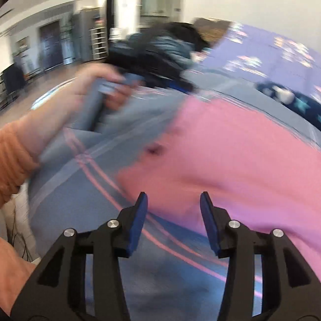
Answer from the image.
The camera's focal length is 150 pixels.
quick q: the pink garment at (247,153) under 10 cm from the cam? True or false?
false
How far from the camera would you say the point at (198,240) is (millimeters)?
about 115 mm
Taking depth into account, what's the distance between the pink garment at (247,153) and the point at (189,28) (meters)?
about 1.328 m
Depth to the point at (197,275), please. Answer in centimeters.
about 9.4 cm
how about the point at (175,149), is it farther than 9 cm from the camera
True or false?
true
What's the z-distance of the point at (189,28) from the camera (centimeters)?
about 90.2 cm
